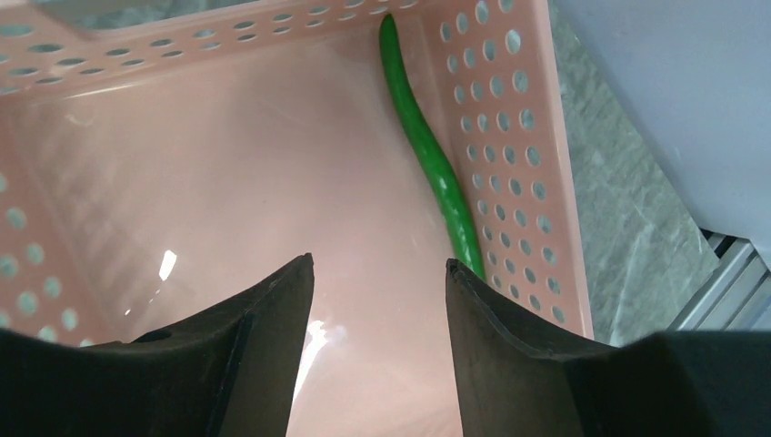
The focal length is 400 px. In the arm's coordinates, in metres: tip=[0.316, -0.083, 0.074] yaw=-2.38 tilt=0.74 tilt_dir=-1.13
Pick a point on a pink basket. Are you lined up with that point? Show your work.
Pink basket: pixel (227, 182)
Going straight down, the gripper lands at: (348, 231)
Gap right in the image ~ -0.059 m
Gap up in the image ~ 0.027 m
Image right, in the arm's axes = (cos(yaw), sin(yaw)) = (cos(-2.38), sin(-2.38)) = (-0.724, -0.690)
Image up, in the arm's axes = (-sin(yaw), cos(yaw)) = (0.690, -0.724)
Move = gap right * image right + gap up * image up = -0.059 * (-0.724, -0.690) + 0.027 * (0.690, -0.724) = (0.061, 0.021) m
Goal = tip + move = (0.316, -0.083) + (0.061, 0.021) = (0.377, -0.062) m
Distance to move = sqrt(0.061**2 + 0.021**2) = 0.065 m
Lined up (within 0.02 m)? 0.065 >= 0.02, so no
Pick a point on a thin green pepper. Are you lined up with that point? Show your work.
Thin green pepper: pixel (432, 155)
Going straight down, the gripper lands at: (348, 231)
Gap right in the image ~ 0.044 m
Gap up in the image ~ 0.040 m
Image right, in the arm's axes = (cos(yaw), sin(yaw)) = (cos(-2.38), sin(-2.38)) = (-0.724, -0.690)
Image up, in the arm's axes = (-sin(yaw), cos(yaw)) = (0.690, -0.724)
Move = gap right * image right + gap up * image up = 0.044 * (-0.724, -0.690) + 0.040 * (0.690, -0.724) = (-0.004, -0.059) m
Goal = tip + move = (0.316, -0.083) + (-0.004, -0.059) = (0.312, -0.142) m
Distance to move = sqrt((-0.004)**2 + (-0.059)**2) = 0.059 m
Lined up (within 0.02 m)? 0.059 >= 0.02, so no
